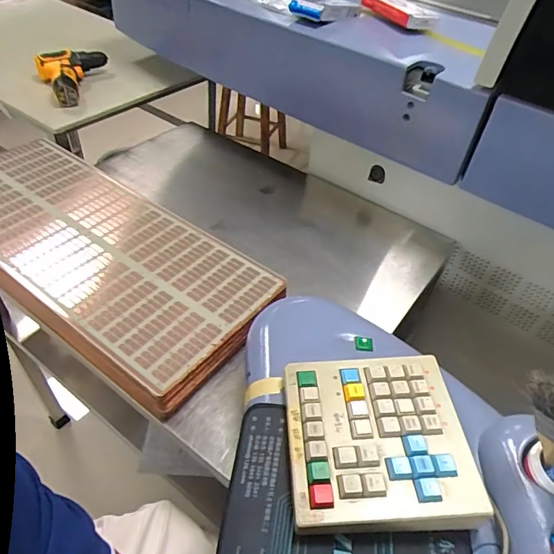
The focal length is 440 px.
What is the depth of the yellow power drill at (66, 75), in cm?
101.3
